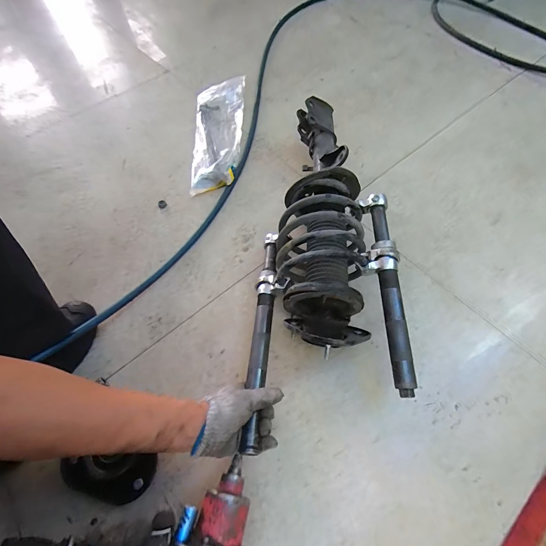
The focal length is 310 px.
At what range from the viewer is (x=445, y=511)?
44.2cm

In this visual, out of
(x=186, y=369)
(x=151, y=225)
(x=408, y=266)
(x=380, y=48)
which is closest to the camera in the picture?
(x=186, y=369)

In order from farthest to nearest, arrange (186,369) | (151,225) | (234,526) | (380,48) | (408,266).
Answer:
(380,48) > (151,225) > (408,266) > (186,369) > (234,526)

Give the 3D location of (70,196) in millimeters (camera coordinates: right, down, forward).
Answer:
(-512, -194, 774)

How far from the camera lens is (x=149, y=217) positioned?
0.747m

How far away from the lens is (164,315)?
610 millimetres

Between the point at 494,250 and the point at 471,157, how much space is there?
0.935 ft

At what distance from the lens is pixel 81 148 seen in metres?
0.882

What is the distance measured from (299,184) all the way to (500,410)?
1.709ft

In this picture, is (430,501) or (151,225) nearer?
(430,501)

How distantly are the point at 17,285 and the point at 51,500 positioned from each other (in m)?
0.364

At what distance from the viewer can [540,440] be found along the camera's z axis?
479 millimetres

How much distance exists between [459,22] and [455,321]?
50.20 inches

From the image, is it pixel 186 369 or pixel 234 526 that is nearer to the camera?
pixel 234 526

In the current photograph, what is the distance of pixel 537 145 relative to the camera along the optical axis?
2.654ft

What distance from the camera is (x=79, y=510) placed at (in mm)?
501

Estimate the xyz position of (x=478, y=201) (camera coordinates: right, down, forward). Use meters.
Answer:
(0.484, -0.168, 0.721)

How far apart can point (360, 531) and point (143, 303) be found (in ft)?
1.723

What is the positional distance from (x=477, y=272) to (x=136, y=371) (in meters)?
0.695

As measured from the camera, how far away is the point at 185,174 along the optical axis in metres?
0.792

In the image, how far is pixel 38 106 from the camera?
943 mm

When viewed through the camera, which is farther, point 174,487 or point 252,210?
point 252,210

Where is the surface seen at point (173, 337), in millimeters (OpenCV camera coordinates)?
(-191, 123, 583)
